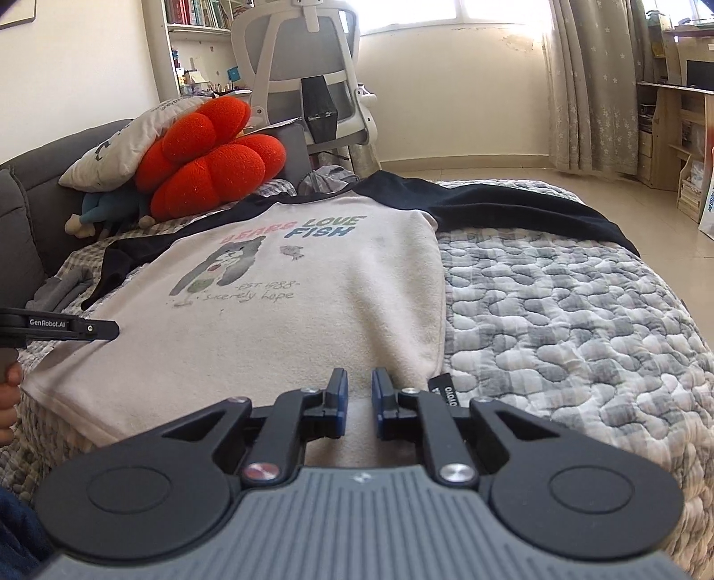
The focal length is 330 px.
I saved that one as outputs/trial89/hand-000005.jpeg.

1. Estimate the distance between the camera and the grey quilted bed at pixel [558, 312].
18.4 cm
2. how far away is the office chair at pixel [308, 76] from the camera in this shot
99.6 cm
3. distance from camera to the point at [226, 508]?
4.5 cm
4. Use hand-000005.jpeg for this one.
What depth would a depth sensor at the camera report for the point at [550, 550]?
3.2 cm
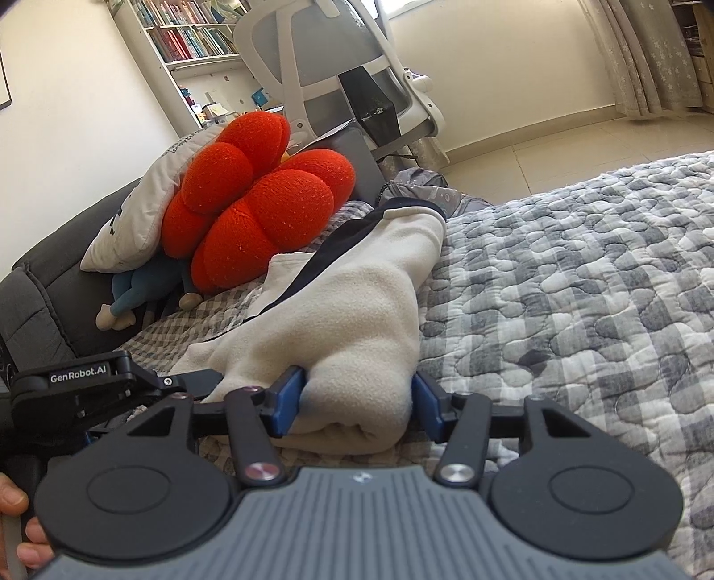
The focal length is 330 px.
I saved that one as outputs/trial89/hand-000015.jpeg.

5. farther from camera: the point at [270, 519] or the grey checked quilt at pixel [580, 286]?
The grey checked quilt at pixel [580, 286]
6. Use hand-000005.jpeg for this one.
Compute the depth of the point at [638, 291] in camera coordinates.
18.2 cm
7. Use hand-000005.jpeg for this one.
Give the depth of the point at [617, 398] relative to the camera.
11.9 cm
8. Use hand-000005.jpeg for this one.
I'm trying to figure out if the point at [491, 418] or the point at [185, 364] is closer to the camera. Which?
The point at [491, 418]
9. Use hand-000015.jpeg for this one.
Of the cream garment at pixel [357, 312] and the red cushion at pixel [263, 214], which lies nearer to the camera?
The cream garment
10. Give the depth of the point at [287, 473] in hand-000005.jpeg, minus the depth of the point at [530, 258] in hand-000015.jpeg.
-14.1 cm
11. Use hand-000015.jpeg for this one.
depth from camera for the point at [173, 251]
54.6 cm
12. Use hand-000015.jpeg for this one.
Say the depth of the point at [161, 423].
7.4 cm
